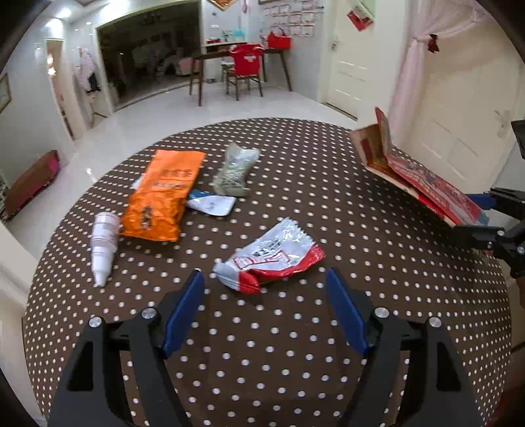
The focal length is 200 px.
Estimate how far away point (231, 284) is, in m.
0.120
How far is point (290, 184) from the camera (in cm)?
18.6
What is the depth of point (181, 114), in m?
2.209
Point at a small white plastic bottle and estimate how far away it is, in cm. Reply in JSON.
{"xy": [104, 235], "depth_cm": 12.5}
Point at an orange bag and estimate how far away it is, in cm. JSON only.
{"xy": [156, 209], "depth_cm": 14.4}
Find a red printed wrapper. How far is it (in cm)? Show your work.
Position in the image: (285, 251)
Edges: (229, 287), (308, 235)
Size in pixels = sqrt((308 - 229)^2 + (287 - 235)^2) = 95 px
Physical size: about 6.4 cm
Distance = focal length * physical size / size in pixels = 200 * 6.4 / 95 = 13.5 cm
